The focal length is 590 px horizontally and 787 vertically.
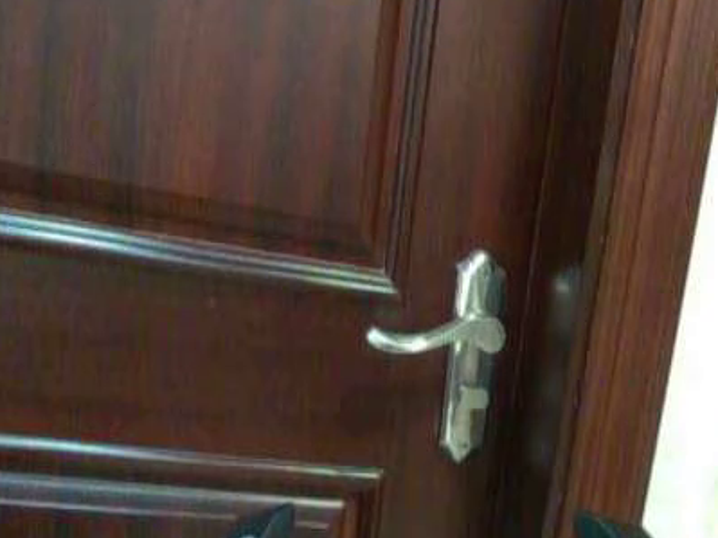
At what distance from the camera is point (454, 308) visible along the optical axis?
513 mm

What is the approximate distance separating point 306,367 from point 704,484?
0.344m

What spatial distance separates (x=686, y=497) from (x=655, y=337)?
0.413 feet

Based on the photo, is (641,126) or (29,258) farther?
(29,258)

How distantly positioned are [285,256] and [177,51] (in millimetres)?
143

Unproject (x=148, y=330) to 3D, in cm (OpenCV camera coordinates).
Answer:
(-17.1, 3.9, 49.2)

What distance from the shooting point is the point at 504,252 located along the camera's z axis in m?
0.515

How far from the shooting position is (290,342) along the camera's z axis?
50.5 cm

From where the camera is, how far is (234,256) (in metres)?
0.494

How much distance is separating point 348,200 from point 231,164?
96 mm

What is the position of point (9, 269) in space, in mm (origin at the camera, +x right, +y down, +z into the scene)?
(-269, 1, 476)

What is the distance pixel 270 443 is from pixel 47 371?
18.2 cm

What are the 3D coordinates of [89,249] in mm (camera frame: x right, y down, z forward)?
(-211, -10, 481)

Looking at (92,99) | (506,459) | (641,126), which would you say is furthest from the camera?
(506,459)

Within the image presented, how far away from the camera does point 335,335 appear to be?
50.7 centimetres

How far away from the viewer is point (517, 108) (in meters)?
0.505

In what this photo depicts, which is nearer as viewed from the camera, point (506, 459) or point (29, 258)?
point (29, 258)

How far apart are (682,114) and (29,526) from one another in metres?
0.567

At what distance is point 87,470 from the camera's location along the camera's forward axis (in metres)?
0.498

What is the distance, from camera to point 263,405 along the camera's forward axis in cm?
50.8

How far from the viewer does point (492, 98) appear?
0.502 m

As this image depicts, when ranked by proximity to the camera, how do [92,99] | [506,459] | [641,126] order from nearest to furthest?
1. [641,126]
2. [92,99]
3. [506,459]
